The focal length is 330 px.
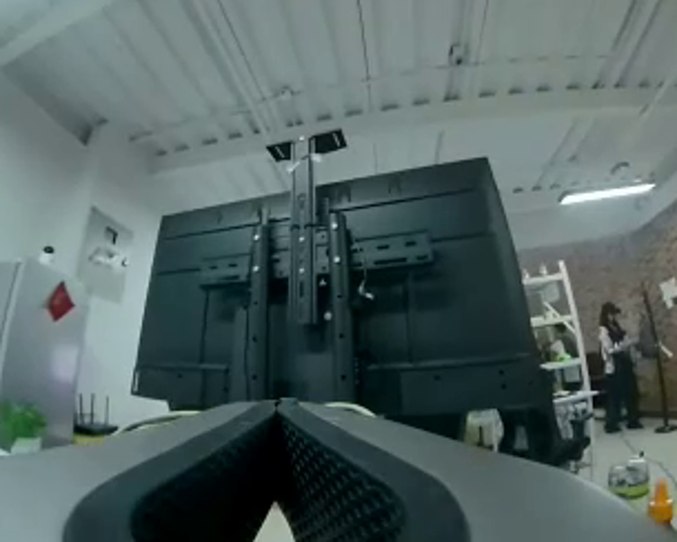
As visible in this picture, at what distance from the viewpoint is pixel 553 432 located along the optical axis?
1.972 m

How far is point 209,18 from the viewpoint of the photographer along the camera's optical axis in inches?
55.44

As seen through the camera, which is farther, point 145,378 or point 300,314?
point 145,378

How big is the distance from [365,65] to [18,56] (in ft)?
7.876

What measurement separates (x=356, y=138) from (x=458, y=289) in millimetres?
1974

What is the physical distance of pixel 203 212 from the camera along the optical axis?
1176 mm

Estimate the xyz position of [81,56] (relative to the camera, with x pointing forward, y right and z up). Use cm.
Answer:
(153.2, -165.2, 139.8)

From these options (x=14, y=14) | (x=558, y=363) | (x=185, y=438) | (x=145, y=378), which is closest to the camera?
(x=185, y=438)

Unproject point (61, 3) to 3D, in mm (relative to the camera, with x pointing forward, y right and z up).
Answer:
(1109, -1478, 1465)

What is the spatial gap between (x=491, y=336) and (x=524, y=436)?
1779 mm

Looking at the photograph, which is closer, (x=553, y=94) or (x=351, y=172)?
(x=553, y=94)

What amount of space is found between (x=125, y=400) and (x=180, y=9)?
259.2cm

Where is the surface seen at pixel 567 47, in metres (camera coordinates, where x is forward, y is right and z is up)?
(1.878, 1.658, 1.479)

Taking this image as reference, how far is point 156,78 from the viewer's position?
186.2 centimetres

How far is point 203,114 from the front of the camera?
226.0 cm

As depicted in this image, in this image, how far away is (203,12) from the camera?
1336 millimetres

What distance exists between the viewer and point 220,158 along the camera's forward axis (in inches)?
100.20

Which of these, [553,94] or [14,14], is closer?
[14,14]

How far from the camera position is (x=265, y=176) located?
3134 mm

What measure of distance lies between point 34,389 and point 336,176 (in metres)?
2.944

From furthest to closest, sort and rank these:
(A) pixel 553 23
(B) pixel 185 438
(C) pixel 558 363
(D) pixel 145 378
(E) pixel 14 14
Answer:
1. (C) pixel 558 363
2. (A) pixel 553 23
3. (E) pixel 14 14
4. (D) pixel 145 378
5. (B) pixel 185 438

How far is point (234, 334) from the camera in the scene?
961mm

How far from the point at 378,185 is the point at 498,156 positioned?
2.676m
